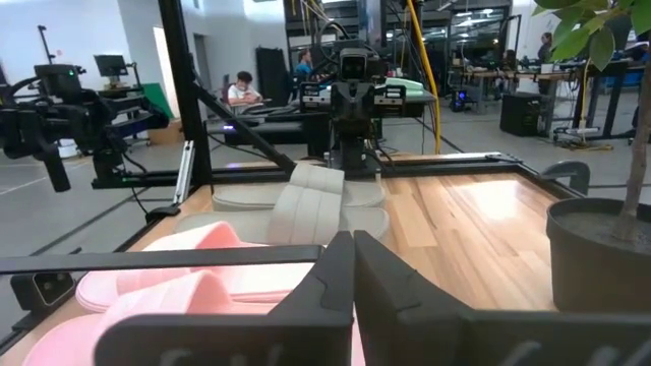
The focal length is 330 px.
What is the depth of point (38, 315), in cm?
36.6
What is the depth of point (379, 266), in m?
0.078
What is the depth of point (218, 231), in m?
0.321
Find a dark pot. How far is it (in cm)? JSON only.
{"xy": [600, 270], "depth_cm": 27.2}
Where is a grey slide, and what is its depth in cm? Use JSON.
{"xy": [242, 197], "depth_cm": 48.6}
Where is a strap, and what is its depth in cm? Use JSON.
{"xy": [303, 224], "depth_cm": 34.9}
